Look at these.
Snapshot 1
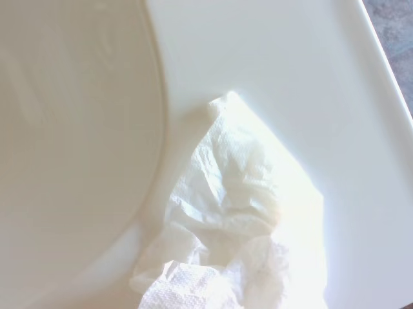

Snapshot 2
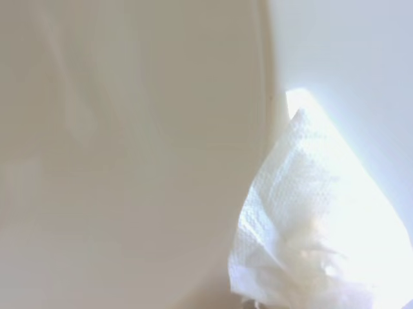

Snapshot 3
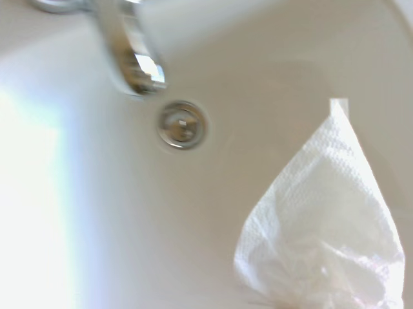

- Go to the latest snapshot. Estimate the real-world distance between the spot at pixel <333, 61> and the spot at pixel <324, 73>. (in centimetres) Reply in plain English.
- The estimated distance from the spot at pixel <324, 73> to the spot at pixel <333, 61> is 1.6 centimeters.
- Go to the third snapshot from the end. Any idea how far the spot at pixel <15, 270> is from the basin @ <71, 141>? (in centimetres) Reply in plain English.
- Measured point to point, the spot at pixel <15, 270> and the basin @ <71, 141> are 8.7 centimeters apart.
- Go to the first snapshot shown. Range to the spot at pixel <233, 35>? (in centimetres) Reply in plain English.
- The depth of the spot at pixel <233, 35> is 24.5 centimeters.
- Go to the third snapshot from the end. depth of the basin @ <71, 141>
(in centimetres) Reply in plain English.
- The estimated depth of the basin @ <71, 141> from the camera is 23.9 centimeters.
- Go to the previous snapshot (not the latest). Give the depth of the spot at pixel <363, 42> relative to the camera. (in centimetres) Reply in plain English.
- The photo places the spot at pixel <363, 42> at a depth of 17.8 centimeters.
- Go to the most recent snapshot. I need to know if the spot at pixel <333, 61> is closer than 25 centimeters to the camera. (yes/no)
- No
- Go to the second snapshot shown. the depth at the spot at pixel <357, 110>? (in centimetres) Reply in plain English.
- The photo places the spot at pixel <357, 110> at a depth of 18.3 centimeters.
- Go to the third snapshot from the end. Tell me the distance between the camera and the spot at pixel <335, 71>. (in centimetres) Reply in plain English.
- The depth at the spot at pixel <335, 71> is 25.1 centimeters.
